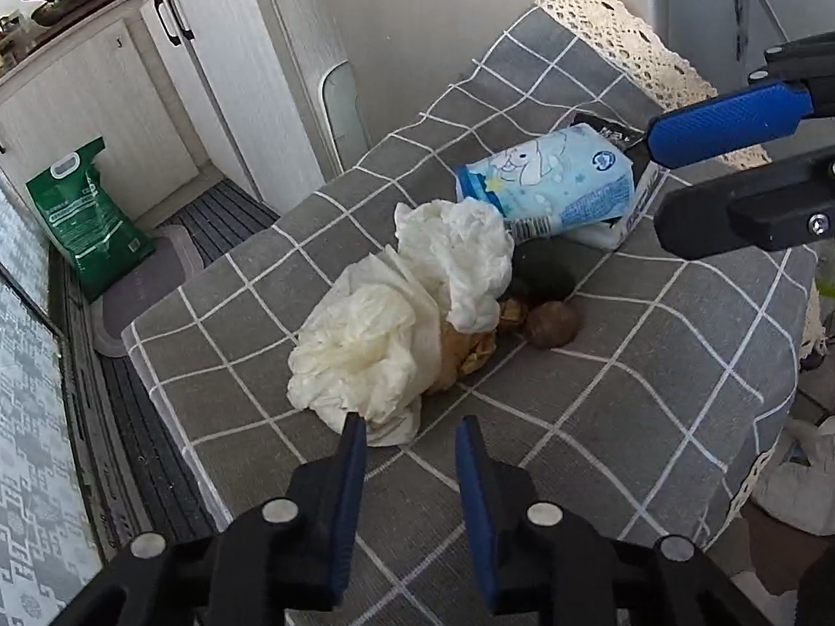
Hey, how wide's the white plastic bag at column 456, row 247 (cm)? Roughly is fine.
4 cm
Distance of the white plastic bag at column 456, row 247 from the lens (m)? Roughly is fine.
0.16 m
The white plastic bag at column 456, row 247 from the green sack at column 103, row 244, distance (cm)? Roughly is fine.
126 cm
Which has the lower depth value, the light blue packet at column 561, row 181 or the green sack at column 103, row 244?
the light blue packet
